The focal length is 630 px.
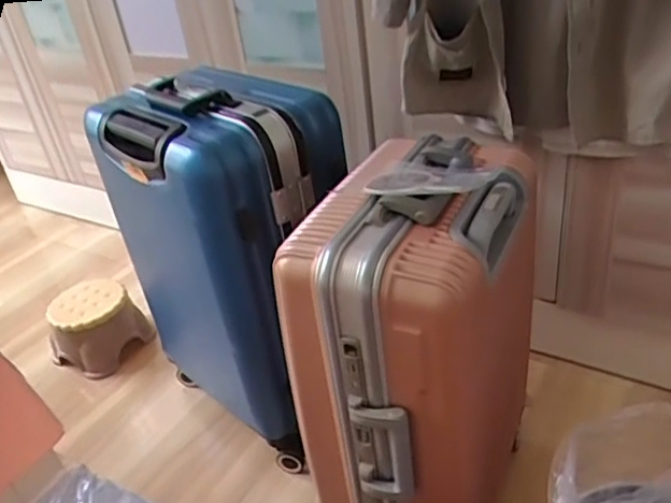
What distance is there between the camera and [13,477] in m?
0.92

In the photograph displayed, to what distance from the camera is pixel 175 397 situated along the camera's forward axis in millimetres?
1549

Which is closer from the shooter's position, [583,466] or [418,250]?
[418,250]

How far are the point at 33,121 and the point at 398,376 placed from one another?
2.09 metres

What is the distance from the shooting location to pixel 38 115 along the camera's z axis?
90.29 inches

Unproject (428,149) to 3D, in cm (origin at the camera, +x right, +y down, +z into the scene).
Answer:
(13.0, -14.2, 87.8)

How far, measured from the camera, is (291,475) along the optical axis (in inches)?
49.10

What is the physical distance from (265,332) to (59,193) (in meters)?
1.80

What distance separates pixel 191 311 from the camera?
116.6 centimetres

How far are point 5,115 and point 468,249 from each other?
2309 mm

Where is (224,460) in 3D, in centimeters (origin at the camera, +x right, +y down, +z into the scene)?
(-25.9, 48.7, 146.0)

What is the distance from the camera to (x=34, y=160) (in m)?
2.50

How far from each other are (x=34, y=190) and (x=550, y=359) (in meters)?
2.20

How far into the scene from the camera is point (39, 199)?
2.66m

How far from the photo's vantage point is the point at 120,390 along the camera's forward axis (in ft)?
5.18

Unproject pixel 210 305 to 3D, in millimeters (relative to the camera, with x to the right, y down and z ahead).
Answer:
(-216, 94, 1079)

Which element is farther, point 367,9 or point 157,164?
point 367,9

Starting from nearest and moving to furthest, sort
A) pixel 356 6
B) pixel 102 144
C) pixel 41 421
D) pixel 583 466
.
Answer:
1. pixel 583 466
2. pixel 41 421
3. pixel 102 144
4. pixel 356 6

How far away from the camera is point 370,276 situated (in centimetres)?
70.6

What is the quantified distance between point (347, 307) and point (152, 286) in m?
0.69

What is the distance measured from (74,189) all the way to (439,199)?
2.04 metres

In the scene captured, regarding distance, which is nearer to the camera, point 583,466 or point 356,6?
point 583,466

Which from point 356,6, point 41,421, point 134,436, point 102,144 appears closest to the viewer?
point 41,421
